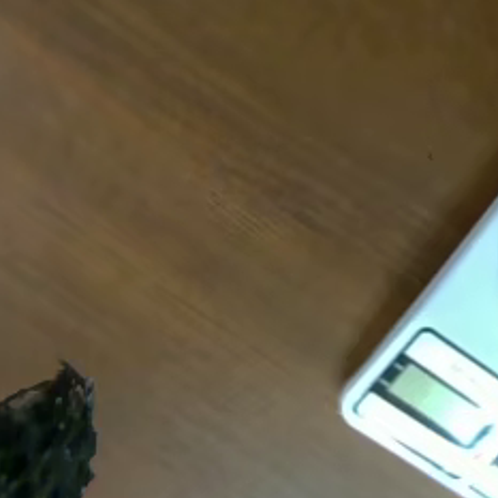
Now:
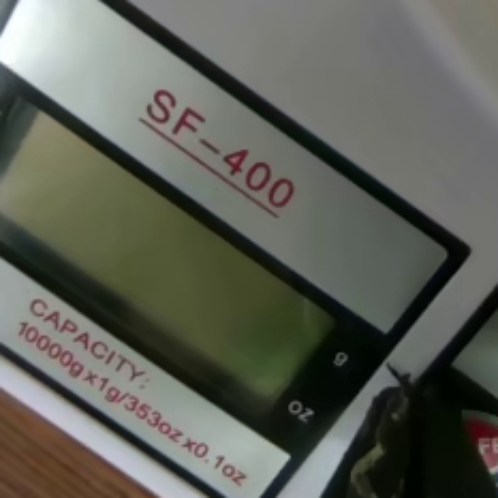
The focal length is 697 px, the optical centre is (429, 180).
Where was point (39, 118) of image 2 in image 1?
[415, 368]
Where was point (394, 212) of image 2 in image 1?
out of view
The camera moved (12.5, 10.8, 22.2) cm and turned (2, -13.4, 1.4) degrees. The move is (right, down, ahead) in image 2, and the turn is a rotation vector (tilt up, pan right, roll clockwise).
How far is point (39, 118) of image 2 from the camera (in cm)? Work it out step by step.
In image 1: (415, 368)
Lens distortion: small
Without the rotation = (415, 368) rotated by (-2, 13.4, -1.4) degrees = (586, 398)
Disparity in x = 586 - 39 = 547 px
Pixels from centre = 586 - 429 = 157 px
Depth = (focal length * move right - pixels from centre * move ahead) / disparity = (697 * 12.5 - 157 * 22.2) / 547 = (8712.5 - 3485.4) / 547 = 5227.1 / 547 = 9.6 cm
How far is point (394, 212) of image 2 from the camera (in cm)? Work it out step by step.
In image 1: out of view, so can't triangulate
Depth by eye ≈ 9.1 cm
